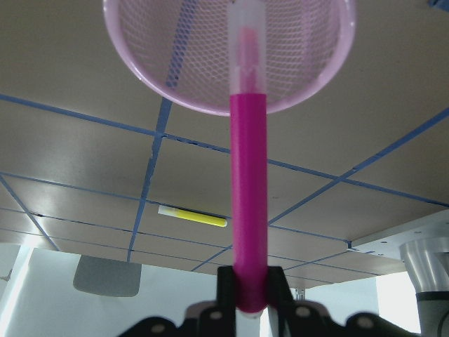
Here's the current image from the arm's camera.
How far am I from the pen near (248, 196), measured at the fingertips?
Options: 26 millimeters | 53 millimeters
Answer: 53 millimeters
